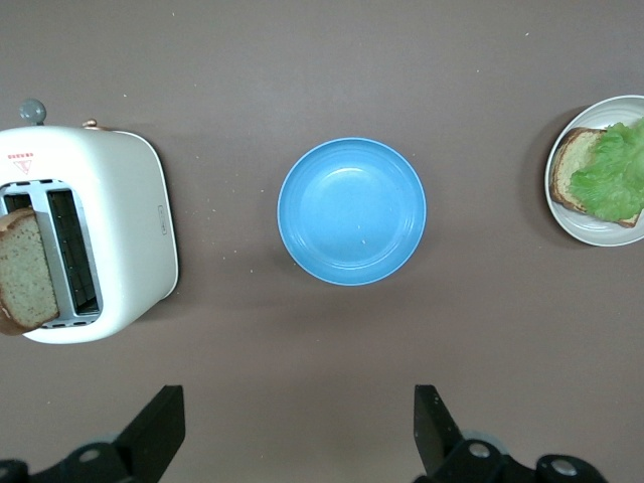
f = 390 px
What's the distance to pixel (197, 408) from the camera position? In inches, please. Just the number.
24
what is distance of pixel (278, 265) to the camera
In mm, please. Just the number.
556
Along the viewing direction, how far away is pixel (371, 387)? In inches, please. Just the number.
24
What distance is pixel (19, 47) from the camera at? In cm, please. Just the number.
49
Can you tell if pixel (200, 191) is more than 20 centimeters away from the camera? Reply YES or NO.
YES.
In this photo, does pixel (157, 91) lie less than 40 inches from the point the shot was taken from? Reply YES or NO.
YES.
